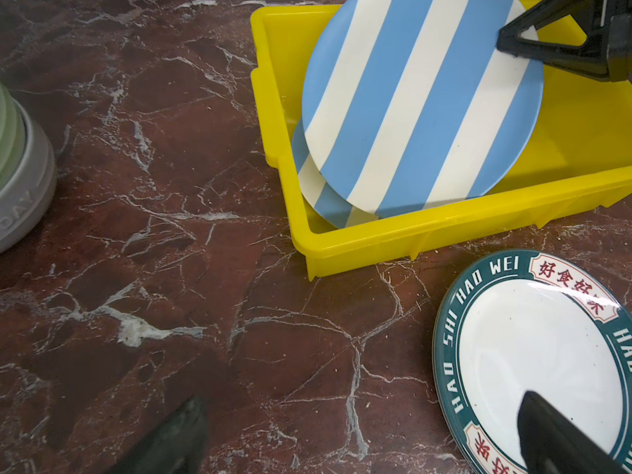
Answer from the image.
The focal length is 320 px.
1. What is the depth value of the point at (409, 216)?
approx. 22.3 cm
2. What's the camera's distance to the point at (496, 383)?
approx. 26.3 cm
3. What's the z-distance of the point at (102, 1) from the camera?
approx. 46.5 cm
4. Depth estimate for the point at (105, 256), please.
approx. 32.0 cm
5. Does the point at (225, 170) appear closer to the camera than the point at (145, 313) in this picture? True or false?
false
6. What's the camera's distance to the point at (217, 260)?
approx. 31.7 cm
